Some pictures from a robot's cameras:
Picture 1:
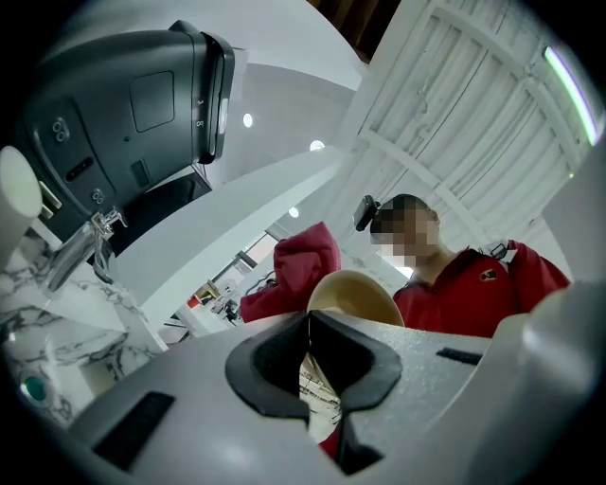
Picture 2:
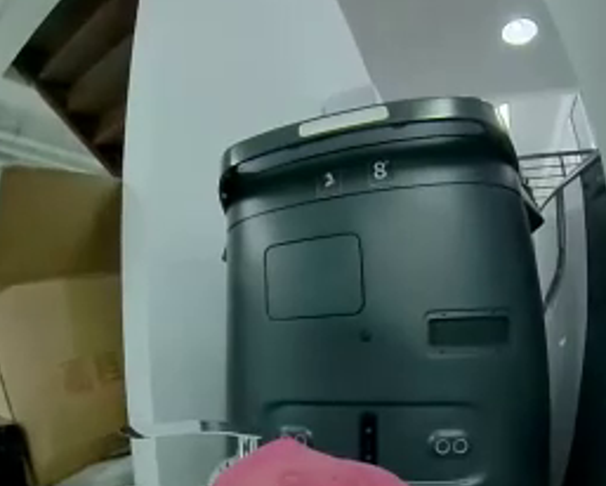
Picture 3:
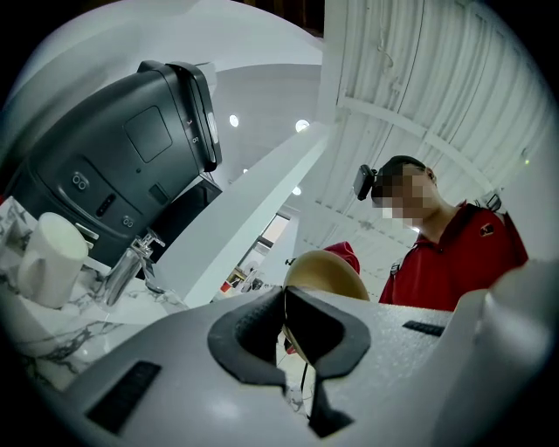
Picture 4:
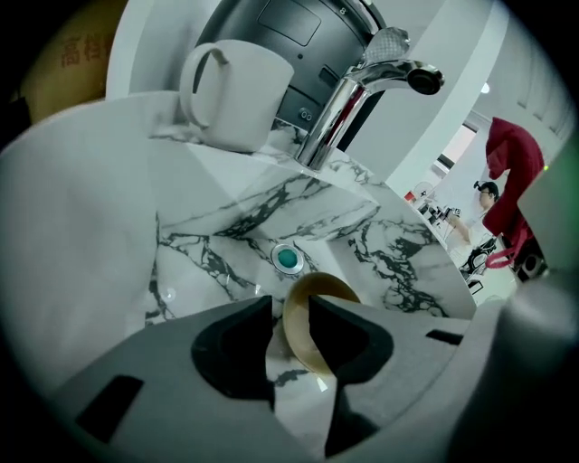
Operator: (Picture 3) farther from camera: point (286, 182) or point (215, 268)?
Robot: Point (286, 182)
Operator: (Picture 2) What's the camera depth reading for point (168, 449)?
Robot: 62 centimetres
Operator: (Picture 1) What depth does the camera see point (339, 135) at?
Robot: 134 centimetres
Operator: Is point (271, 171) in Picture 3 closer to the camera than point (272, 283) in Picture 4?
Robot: No
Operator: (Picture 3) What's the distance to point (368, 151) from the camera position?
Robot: 146 centimetres
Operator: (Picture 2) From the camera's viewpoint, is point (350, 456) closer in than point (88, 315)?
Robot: Yes
